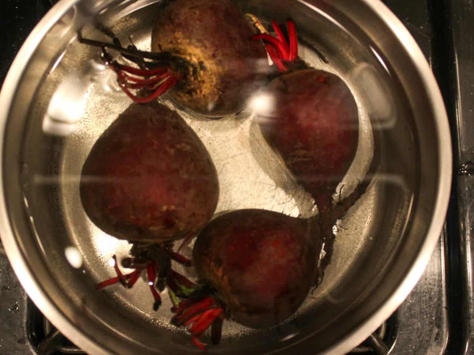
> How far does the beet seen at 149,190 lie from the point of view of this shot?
271 millimeters.
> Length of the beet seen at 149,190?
112 millimeters.
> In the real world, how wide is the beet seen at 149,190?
75 millimeters.
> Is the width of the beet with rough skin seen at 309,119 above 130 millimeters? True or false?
False.
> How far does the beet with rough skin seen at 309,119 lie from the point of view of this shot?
289 millimeters.
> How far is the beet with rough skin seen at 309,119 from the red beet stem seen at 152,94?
89 millimeters.
